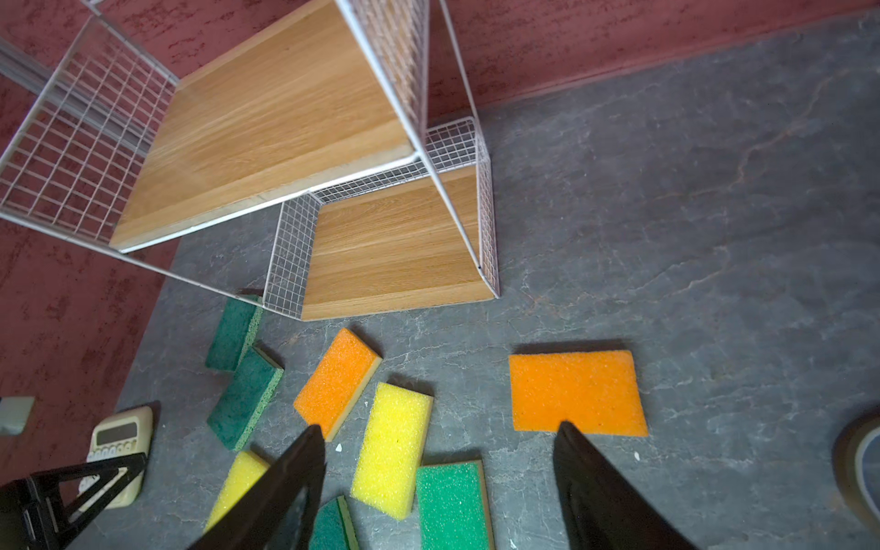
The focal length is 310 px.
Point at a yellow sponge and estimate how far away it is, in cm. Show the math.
Location: (383, 487)
Edge pixels: (362, 444), (420, 458)
Span in the image = sqrt((420 - 362)^2 + (458 - 444)^2) = 60 px
Physical span: about 6.9 cm
Distance from the camera = focal length * physical span / span in the image = 310 * 6.9 / 60 = 35.6 cm
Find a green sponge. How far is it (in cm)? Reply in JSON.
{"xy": [245, 398], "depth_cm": 44.2}
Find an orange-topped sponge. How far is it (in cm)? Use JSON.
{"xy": [582, 388], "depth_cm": 29.7}
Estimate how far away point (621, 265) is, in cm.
34.0
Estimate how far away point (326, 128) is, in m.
0.195
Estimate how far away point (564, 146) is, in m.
0.415
